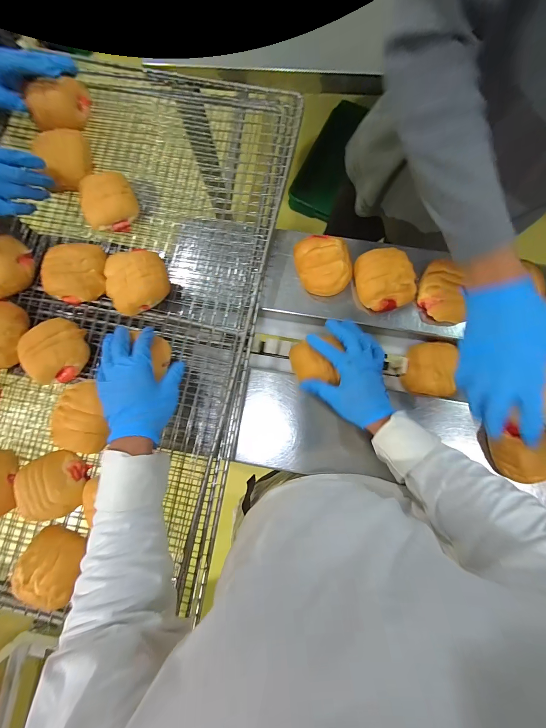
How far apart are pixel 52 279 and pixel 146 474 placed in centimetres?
33.1

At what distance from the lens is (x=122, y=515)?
31.3cm

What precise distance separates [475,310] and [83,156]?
642 millimetres

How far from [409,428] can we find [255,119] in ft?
1.873

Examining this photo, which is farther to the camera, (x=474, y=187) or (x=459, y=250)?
(x=459, y=250)

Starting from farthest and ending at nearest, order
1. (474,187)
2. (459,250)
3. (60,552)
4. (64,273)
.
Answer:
1. (64,273)
2. (60,552)
3. (459,250)
4. (474,187)

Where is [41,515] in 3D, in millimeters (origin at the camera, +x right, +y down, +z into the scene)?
(-316, 206, 400)

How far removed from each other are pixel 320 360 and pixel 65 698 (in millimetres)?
426

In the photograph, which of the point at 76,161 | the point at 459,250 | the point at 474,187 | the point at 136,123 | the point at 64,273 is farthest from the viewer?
the point at 136,123

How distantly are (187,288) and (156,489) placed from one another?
12.07 inches

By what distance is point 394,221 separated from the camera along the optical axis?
23.22 inches

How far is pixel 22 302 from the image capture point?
486mm

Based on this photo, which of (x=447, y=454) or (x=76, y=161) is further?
(x=76, y=161)

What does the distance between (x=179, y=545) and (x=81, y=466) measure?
18.4 centimetres

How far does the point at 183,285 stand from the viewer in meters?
0.486

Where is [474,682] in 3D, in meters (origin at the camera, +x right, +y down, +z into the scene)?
(0.102, 0.161, 0.148)

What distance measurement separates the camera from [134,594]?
297 millimetres

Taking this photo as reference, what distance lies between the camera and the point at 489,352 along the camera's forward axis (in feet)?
1.112

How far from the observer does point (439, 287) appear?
458 millimetres

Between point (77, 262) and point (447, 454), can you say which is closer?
point (447, 454)

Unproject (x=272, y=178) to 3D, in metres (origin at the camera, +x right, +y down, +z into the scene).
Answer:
(-0.001, -0.323, 0.509)

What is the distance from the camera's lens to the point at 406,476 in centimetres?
37.7

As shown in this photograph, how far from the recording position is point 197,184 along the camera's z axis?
1.716 ft
